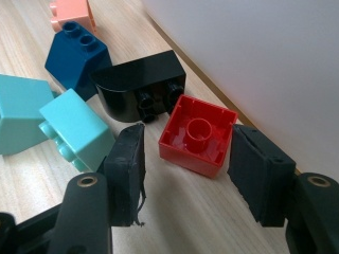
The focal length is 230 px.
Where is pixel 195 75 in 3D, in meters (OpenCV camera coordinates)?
(0.018, -0.035, 0.156)

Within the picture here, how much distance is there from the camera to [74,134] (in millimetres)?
101

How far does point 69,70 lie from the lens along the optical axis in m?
0.134

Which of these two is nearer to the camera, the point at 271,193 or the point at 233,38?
the point at 271,193

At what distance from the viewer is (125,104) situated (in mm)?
124

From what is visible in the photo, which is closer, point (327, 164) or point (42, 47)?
point (327, 164)

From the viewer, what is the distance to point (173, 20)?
14.1 cm

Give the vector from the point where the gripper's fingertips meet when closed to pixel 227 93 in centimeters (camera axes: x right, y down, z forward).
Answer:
(2.5, -2.5, 1.9)

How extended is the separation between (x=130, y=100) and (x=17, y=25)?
13.5cm

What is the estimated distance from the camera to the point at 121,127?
13.9cm

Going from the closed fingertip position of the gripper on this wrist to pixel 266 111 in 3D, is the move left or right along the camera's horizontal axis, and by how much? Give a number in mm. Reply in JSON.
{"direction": "right", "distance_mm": 38}

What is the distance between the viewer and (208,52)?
12.6cm

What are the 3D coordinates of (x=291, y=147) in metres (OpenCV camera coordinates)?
(0.056, 0.010, 0.107)

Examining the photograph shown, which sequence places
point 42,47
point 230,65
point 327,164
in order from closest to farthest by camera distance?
1. point 327,164
2. point 230,65
3. point 42,47

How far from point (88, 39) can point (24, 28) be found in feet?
0.284

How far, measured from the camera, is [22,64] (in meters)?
0.162

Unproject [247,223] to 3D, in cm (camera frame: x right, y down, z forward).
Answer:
(3.8, 4.8, 11.3)

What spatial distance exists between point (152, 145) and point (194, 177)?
0.029 meters

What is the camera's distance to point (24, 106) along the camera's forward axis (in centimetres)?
11.7

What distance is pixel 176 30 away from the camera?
5.67 inches

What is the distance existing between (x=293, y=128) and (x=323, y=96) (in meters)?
0.024

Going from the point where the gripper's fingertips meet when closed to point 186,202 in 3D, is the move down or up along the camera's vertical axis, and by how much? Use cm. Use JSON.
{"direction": "down", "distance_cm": 3.2}

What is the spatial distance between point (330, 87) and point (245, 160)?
1.43 inches

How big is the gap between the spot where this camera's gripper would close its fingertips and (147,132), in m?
0.032

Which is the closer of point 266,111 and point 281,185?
point 281,185

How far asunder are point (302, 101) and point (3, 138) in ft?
0.455

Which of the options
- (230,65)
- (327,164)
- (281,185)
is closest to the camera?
(281,185)
